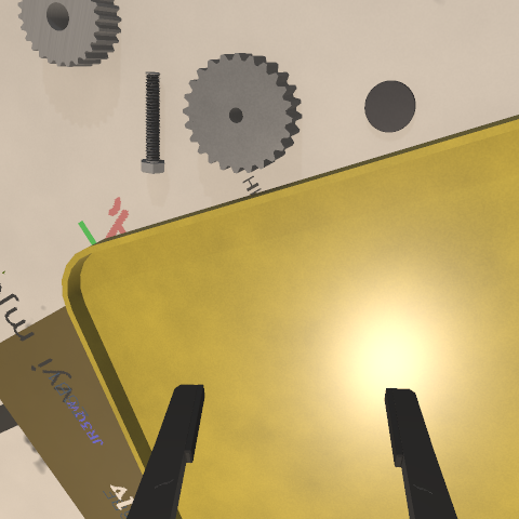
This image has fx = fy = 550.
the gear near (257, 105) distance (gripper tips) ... 11.2 cm
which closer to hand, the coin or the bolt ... The coin
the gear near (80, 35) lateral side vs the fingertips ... Left
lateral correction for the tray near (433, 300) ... Right
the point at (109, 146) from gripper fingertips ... 15.6 cm
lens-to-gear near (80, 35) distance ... 21.0 cm
